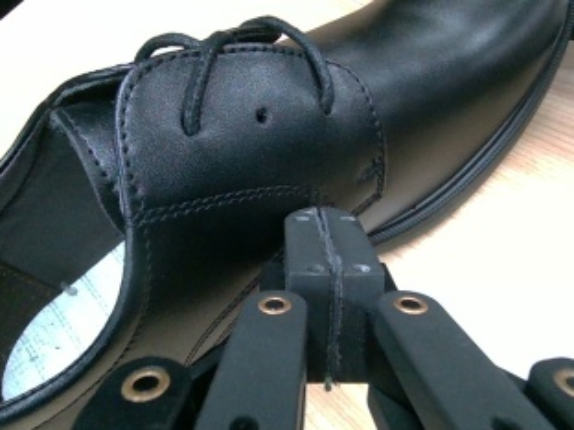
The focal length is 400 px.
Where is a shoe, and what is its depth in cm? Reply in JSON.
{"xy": [361, 116], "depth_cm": 11.8}
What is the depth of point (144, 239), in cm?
8.8
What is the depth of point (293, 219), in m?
0.093
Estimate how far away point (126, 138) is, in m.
0.086
